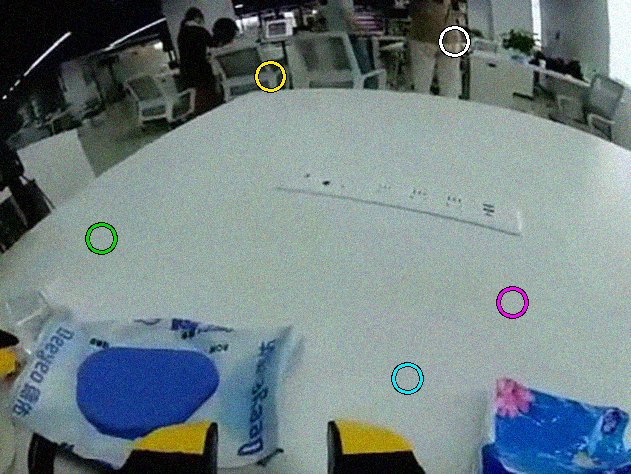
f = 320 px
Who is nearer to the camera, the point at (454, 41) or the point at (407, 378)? the point at (407, 378)
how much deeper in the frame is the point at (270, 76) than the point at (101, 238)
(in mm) 2169 mm
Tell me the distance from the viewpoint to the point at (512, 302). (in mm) 226 mm
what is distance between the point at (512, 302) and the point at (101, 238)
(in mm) 477 mm
